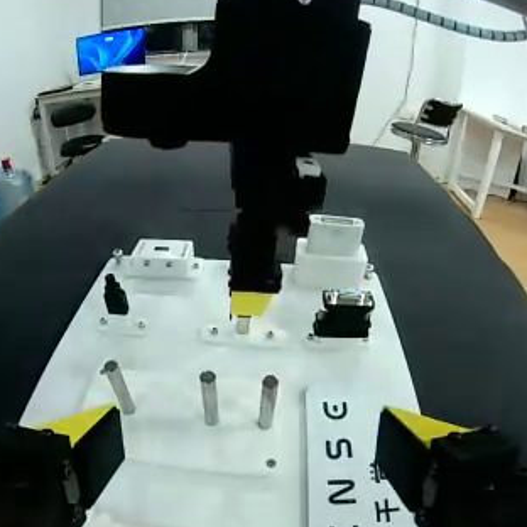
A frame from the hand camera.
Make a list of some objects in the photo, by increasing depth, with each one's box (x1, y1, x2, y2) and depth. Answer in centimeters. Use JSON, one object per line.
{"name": "metal peg", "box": [258, 375, 279, 429], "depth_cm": 16.3}
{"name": "metal peg", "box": [199, 370, 220, 426], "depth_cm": 16.5}
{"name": "metal peg", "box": [103, 360, 137, 416], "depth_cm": 16.7}
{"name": "white socket block", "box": [307, 215, 365, 257], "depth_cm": 28.0}
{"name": "white socket block", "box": [292, 238, 368, 289], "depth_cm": 29.4}
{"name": "black stool", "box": [49, 101, 105, 166], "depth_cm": 184.8}
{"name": "computer monitor", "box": [76, 29, 145, 76], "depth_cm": 231.1}

